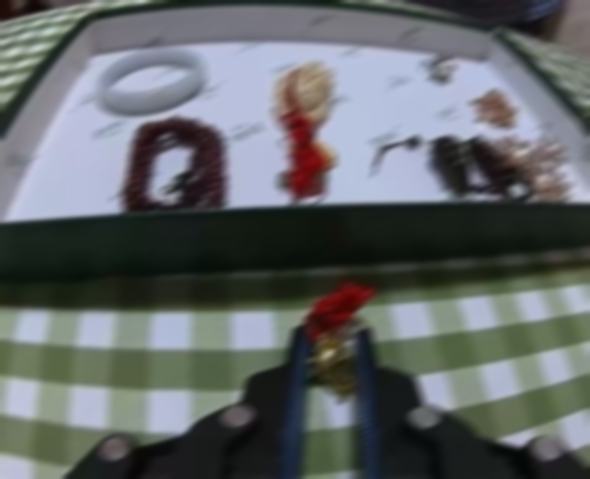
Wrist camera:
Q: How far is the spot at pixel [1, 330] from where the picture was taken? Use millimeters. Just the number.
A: 121
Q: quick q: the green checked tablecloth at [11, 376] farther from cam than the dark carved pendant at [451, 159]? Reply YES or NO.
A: NO
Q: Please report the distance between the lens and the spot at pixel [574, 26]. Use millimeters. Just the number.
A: 1143
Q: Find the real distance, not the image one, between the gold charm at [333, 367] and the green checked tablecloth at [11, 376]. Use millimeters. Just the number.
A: 117
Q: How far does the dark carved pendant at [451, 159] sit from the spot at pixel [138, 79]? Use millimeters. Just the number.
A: 195
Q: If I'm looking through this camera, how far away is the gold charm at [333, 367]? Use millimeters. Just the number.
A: 119
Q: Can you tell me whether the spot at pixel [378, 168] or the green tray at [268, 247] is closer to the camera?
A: green tray at [268, 247]
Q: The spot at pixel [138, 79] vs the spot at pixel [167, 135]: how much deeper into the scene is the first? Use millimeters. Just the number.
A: 40
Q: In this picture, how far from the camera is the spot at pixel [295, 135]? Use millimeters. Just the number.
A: 175
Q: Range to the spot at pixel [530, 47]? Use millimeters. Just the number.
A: 416
